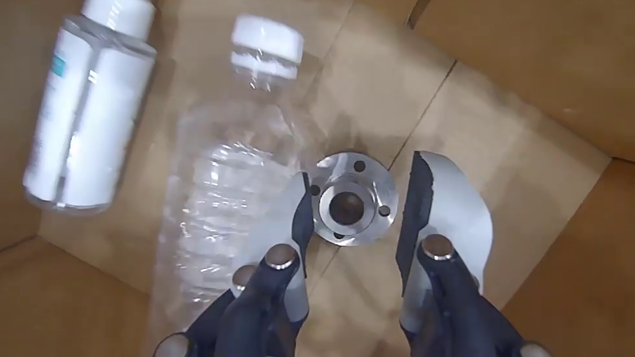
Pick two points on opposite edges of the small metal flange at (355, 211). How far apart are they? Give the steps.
True size ~ 5.4 cm
Opposite edges: (349, 151), (359, 244)
Apparent size = sqrt((359 - 349)**2 + (244 - 151)**2) = 94 px
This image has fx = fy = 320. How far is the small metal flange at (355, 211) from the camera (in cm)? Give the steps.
Distance from the camera = focal length * true size / apparent size = 320 * 5.4 / 94 = 18.4 cm
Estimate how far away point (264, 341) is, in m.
0.069
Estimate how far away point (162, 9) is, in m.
0.161
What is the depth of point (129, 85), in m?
0.153
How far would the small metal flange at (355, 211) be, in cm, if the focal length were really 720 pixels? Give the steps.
Distance from the camera = focal length * true size / apparent size = 720 * 5.4 / 94 = 41.4 cm
